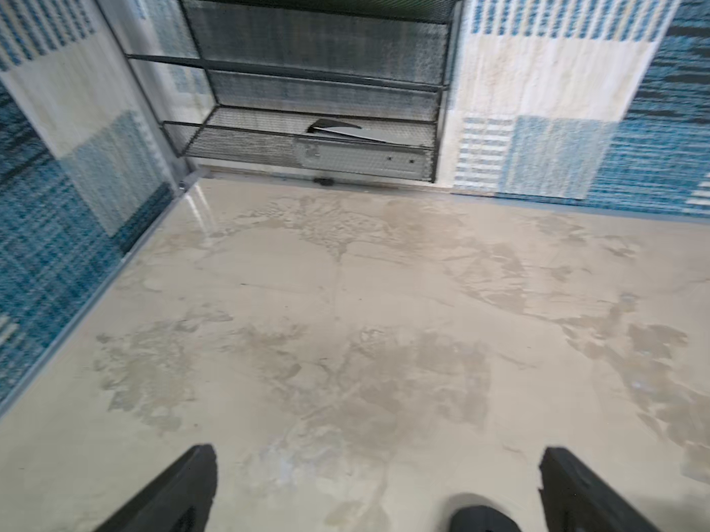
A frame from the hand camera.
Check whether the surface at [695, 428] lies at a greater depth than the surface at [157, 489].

yes

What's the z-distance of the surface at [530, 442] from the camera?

The surface at [530, 442] sits about 10.6 inches away.

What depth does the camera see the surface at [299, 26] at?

16.6 inches or so.

